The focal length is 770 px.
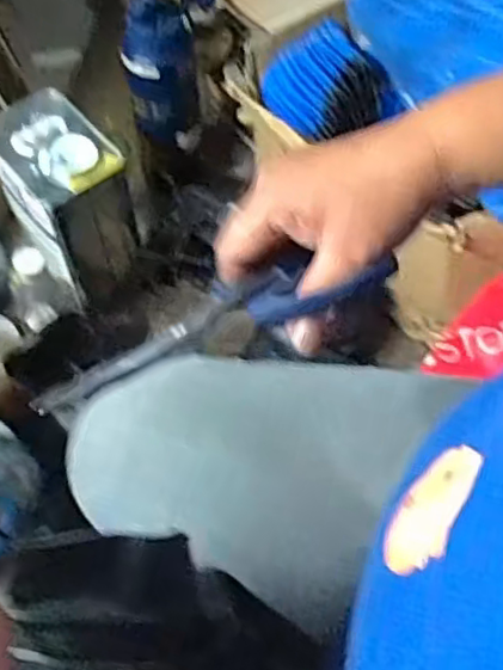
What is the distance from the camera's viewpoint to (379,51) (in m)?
0.845

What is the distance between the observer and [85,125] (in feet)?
2.825

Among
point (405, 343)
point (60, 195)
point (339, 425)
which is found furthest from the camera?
point (405, 343)

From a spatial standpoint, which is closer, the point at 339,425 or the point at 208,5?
the point at 339,425

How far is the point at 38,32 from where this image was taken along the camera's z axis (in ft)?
4.380

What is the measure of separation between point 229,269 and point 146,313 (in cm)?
63.4

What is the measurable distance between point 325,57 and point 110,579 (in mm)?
673

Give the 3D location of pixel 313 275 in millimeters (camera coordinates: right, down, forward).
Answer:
(30, -29, 365)

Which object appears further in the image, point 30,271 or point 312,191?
point 30,271

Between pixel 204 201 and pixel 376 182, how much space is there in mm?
526

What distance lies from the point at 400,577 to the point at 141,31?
30.23 inches

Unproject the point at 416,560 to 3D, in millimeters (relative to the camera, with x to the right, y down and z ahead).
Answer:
(62, 84, 294)

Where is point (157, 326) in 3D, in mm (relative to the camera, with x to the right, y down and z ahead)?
(-126, -12, 1025)

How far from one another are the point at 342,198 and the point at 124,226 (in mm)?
632

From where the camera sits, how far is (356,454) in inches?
17.19

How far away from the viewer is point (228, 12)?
1.035m

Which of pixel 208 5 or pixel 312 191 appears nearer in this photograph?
pixel 312 191

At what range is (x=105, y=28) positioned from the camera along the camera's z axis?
122.1 cm

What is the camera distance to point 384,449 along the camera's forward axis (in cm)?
43.6

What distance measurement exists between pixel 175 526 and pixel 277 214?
0.650ft

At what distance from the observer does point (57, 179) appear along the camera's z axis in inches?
32.50

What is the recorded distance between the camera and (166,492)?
45.5 centimetres

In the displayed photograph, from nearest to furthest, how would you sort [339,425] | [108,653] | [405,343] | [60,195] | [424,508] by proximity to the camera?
[424,508] < [108,653] < [339,425] < [60,195] < [405,343]
